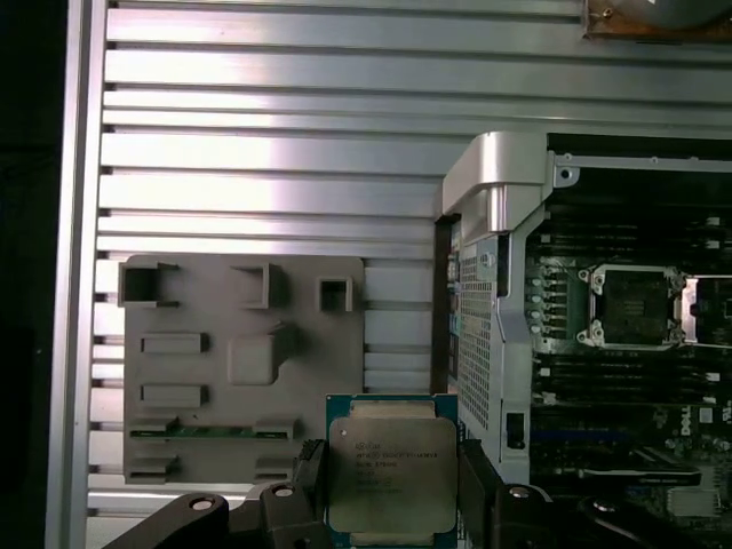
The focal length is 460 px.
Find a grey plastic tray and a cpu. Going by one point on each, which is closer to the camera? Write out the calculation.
Grey plastic tray: pixel (206, 366), depth ≈ 41.2 cm
Cpu: pixel (392, 478), depth ≈ 15.0 cm
Depths: 15.0 < 41.2
Answer: cpu
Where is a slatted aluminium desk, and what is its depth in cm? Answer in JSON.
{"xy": [264, 113], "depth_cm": 42.5}
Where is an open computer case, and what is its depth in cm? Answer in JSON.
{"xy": [493, 183], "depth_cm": 25.7}
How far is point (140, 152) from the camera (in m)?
0.42
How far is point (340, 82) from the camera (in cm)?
42.6
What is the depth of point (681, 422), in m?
0.40
